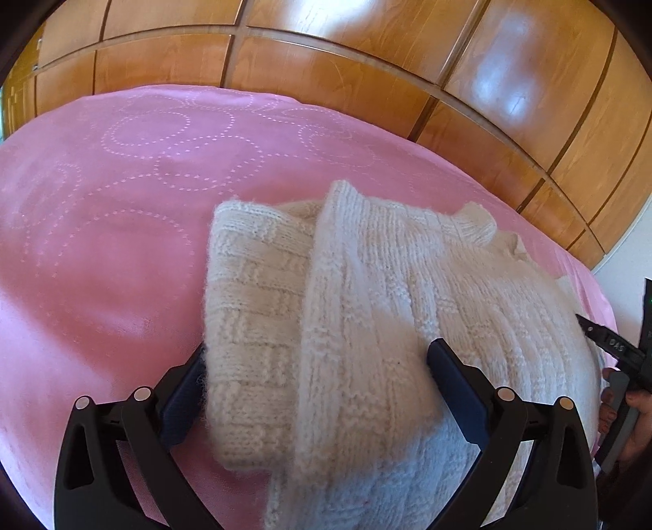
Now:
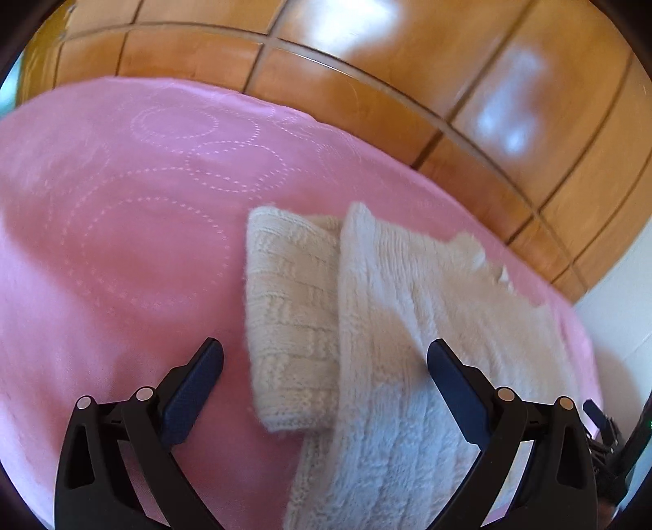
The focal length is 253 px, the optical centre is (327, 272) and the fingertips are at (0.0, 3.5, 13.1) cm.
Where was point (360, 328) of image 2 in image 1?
[325, 348]
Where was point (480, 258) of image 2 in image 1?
[491, 229]
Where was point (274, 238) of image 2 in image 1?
[235, 237]
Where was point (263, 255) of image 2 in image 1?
[221, 259]
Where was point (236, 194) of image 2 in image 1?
[206, 192]
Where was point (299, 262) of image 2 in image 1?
[265, 261]
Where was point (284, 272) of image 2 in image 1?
[245, 276]
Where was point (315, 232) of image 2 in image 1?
[286, 222]
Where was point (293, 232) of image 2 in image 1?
[258, 226]
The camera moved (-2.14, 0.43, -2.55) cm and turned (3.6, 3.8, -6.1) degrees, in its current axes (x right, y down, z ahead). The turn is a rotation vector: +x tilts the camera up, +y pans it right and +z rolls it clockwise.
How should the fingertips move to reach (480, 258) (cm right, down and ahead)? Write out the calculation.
In image 1: (491, 229)
Lens distortion: too large to triangulate
Estimated depth ≈ 26.4 cm
Right of the camera ≈ 18.4 cm
Down from the camera ≈ -1.7 cm
From the fingertips = (right, down, depth) - fingertips = (18.4, -1.7, 26.4) - (0.0, 3.5, 13.1) = (18.4, -5.2, 13.3) cm
Between the fingers? no
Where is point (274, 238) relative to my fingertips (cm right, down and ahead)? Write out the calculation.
In image 1: (235, 237)
Lens distortion: small
With the camera's turn undone = (235, 237) rotated by (-3.6, -3.8, 6.1) degrees = (220, 242)
Disparity in x = 220 - 274 = -54 px
Pixels from centre = 220 - 327 = -107 px
Depth = (focal length · move right - pixels from centre · move ahead) / disparity = (253 · (-2.14) - (-107) · (-2.55)) / (-54) = (-541.42 - 272.85) / (-54) = -814.27 / (-54) = 15.1 cm
Right of the camera = (x - centre x) · depth / focal length = (274 - 327) · 15.1 / 253 = -3.2 cm
Down from the camera = (y - centre y) · depth / focal length = (238 - 272) · 15.1 / 253 = -2.0 cm
From the fingertips = (right, down, depth) - fingertips = (-3.2, -2.0, 15.1) - (0.0, 3.5, 13.1) = (-3.2, -5.5, 2.0) cm
Between the fingers? no
